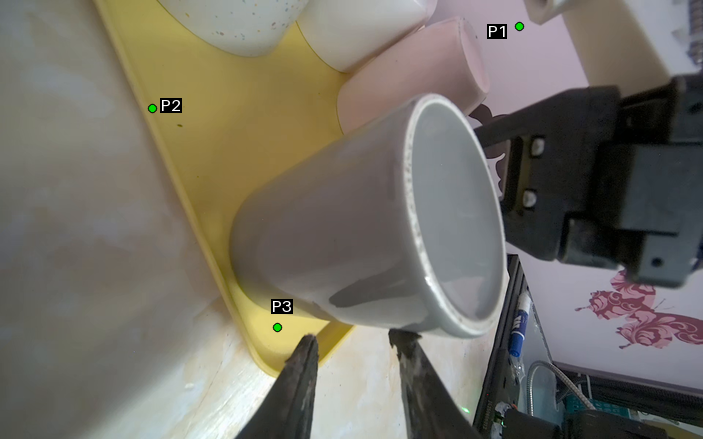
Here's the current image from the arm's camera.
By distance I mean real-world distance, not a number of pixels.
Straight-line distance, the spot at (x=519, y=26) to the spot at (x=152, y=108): forty-nine centimetres.
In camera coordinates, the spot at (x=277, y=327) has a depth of fourteen centimetres.
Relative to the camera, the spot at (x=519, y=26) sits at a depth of thirty-eight centimetres.
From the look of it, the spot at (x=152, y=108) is twelve centimetres from the camera.
